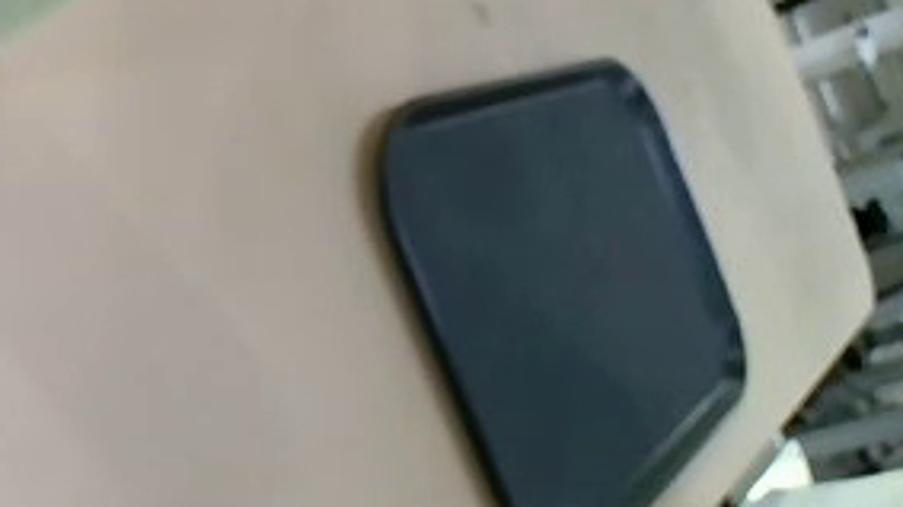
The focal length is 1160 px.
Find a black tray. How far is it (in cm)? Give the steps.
Position in the image: (544, 227)
Opposite edges: (490, 88), (650, 498)
Size in the image = √((650 - 490)² + (498 - 88)²) = 440 px
Actual size ≈ 26.2 cm
Distance from the camera = focal length × actual size / size in the image = 1160 × 26.2 / 440 = 69.1 cm
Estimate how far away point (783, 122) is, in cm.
113.0
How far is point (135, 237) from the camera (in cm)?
42.7
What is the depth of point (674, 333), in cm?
79.2
